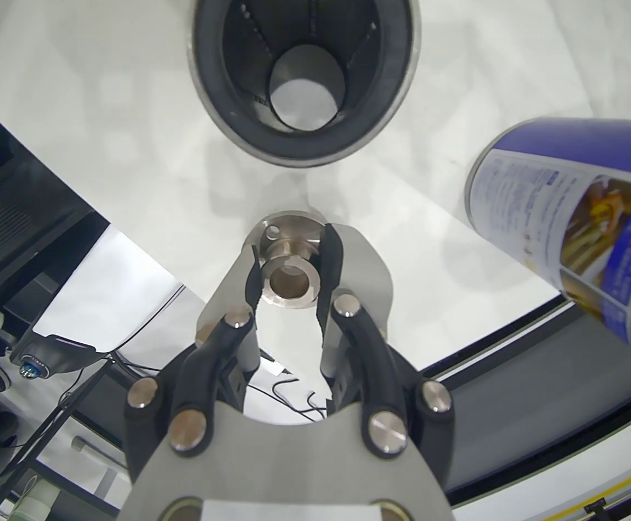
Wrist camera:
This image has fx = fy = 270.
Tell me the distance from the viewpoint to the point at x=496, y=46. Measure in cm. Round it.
11
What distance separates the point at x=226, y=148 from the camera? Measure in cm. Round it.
13
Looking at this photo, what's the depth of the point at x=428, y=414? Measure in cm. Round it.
7
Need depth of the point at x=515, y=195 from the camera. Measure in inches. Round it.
4
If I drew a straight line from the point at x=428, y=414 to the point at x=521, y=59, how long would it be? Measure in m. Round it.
0.15
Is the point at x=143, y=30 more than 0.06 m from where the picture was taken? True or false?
true
